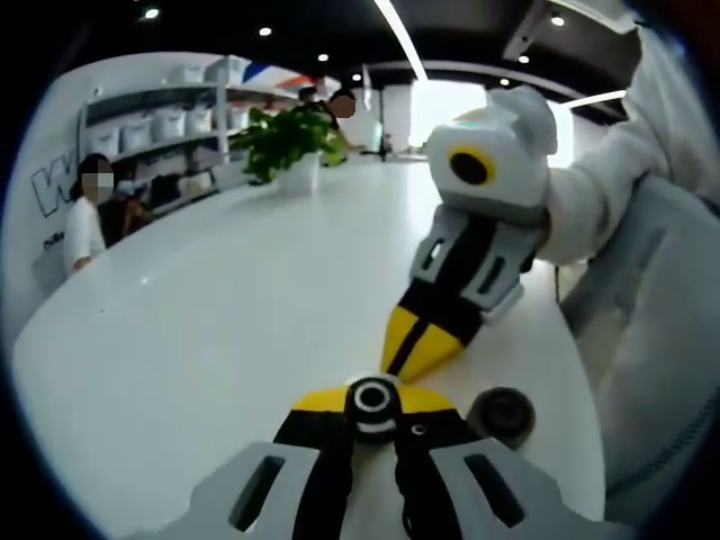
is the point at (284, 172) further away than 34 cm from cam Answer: yes
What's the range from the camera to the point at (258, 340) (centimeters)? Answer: 17.7 cm
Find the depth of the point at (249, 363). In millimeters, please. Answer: 156 mm
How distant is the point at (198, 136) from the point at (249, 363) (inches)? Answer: 89.3 in
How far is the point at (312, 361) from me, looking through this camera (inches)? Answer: 6.3 in
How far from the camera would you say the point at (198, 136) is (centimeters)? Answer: 142.9 cm
